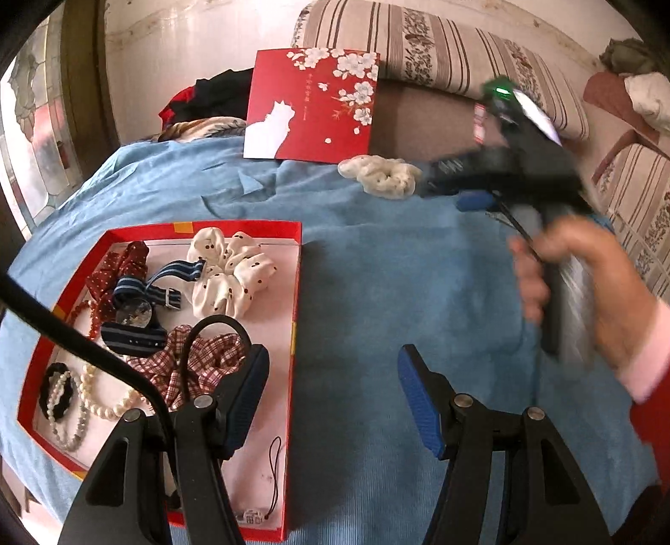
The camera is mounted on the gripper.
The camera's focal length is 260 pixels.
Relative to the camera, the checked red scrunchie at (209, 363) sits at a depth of 0.136 m.
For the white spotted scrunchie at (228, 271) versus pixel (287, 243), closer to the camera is the white spotted scrunchie at (228, 271).
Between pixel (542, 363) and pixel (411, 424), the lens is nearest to pixel (411, 424).
